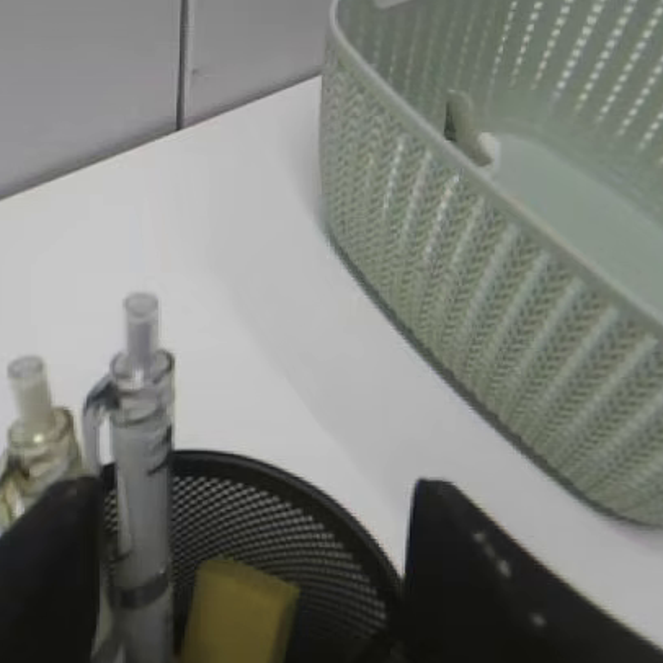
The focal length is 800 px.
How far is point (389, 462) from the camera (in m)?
0.268
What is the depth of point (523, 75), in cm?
35.4
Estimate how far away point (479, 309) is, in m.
0.243
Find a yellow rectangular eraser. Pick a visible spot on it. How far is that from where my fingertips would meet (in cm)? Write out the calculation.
Where the fingertips would meet: pixel (252, 558), depth ≈ 12.0 cm
Yellow rectangular eraser: pixel (242, 608), depth ≈ 16.4 cm
Ahead = object depth - fingertip depth = 16.4 - 12.0 = 4.4 cm
Right of the fingertips ≈ -0.1 cm
Down from the fingertips ≈ 2.3 cm
Straight-line distance = √(ahead² + right² + down²) = √(4.4² + (-0.1)² + 2.3²) = 5.0 cm
